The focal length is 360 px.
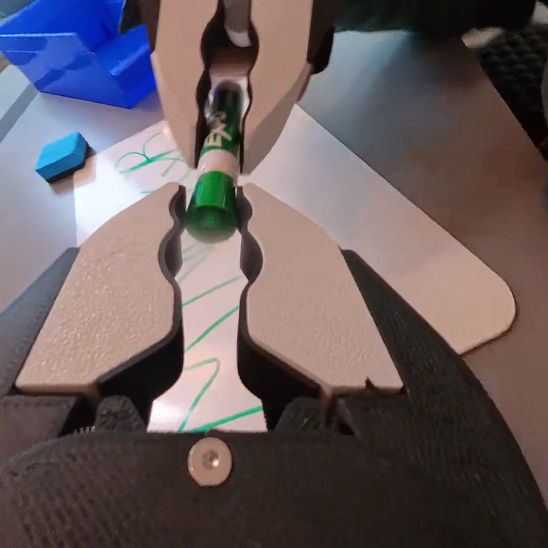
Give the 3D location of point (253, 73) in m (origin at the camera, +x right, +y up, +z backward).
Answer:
(-0.009, 0.088, -0.147)

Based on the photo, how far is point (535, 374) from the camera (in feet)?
0.611

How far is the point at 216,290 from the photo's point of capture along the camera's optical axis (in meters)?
0.237

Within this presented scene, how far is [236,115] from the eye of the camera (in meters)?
0.161

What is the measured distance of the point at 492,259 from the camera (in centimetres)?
21.5

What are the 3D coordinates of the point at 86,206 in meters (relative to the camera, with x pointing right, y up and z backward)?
(-0.179, 0.064, -0.313)

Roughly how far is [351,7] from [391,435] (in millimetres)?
288

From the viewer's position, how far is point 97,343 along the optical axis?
0.225 ft

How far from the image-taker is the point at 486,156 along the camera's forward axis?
25.0cm

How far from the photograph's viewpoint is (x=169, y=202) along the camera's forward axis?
0.107 metres

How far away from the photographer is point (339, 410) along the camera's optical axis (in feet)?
0.228

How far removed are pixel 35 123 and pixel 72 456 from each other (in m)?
0.558

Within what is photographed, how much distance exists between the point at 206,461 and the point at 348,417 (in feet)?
0.079

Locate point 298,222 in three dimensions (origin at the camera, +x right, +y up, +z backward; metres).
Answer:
(0.006, 0.016, -0.107)

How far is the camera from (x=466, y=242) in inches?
8.77

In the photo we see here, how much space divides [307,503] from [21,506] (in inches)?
1.41
